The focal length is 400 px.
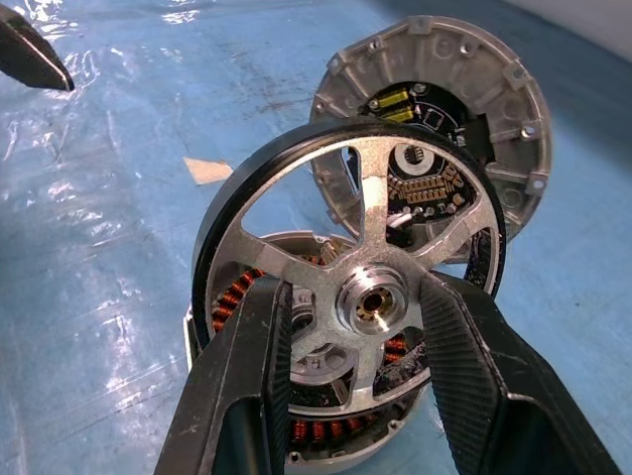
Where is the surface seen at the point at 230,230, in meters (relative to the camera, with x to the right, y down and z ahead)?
(-0.018, -0.001, 0.086)

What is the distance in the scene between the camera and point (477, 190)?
3.88 inches

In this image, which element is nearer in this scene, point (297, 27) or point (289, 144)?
point (289, 144)

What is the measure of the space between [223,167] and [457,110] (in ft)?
0.514

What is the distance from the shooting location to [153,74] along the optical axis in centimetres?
31.3

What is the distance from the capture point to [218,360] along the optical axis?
0.215ft

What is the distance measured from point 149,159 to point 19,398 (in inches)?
5.83

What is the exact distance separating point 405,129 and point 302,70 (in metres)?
0.282

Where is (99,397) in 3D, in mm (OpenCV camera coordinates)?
(-83, 62, 151)

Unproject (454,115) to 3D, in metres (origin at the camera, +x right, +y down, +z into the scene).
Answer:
(0.047, -0.042, 0.137)

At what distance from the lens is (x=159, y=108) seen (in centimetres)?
28.4

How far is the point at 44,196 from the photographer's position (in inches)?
8.62

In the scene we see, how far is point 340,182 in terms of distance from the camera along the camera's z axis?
16.7 centimetres

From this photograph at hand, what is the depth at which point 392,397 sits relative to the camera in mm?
117

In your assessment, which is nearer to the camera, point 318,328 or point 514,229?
point 318,328

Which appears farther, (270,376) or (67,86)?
(67,86)

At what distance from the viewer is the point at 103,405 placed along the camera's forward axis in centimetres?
15.0

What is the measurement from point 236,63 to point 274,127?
97mm

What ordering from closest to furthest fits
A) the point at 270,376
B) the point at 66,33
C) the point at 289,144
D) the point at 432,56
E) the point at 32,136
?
the point at 270,376 < the point at 289,144 < the point at 432,56 < the point at 32,136 < the point at 66,33

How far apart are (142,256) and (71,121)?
0.135 m

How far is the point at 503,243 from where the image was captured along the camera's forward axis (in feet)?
0.343

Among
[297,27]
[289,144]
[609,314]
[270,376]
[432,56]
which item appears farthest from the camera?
[297,27]

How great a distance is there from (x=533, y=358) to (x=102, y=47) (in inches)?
15.14
